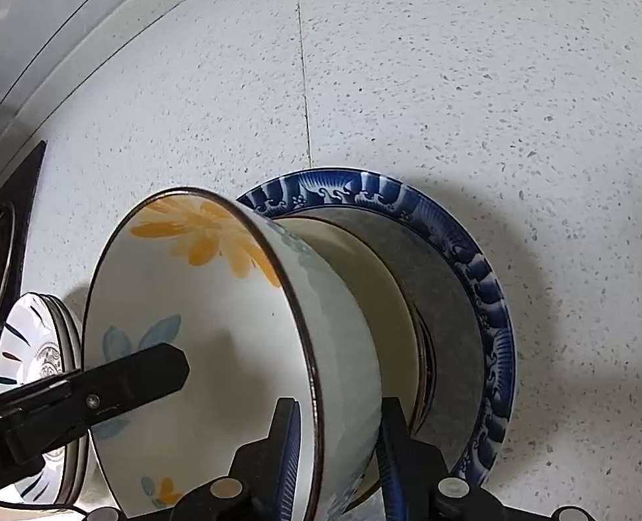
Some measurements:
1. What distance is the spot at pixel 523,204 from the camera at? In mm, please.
172 mm
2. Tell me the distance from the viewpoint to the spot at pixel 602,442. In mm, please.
129 mm
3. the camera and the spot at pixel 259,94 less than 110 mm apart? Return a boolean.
False
